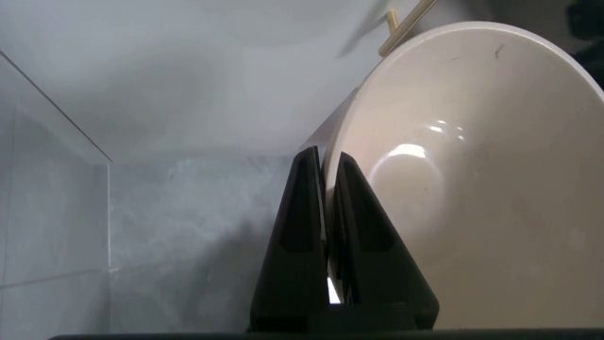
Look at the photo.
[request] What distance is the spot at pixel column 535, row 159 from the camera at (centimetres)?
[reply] 14.7 cm
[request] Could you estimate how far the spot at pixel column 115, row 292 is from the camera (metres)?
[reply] 0.668 m
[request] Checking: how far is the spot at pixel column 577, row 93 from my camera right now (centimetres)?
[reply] 12.0 cm
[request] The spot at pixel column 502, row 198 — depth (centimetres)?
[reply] 15.9 cm
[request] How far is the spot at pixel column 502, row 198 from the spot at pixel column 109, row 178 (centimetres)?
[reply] 77.0 cm
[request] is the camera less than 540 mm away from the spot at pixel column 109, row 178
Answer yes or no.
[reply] no
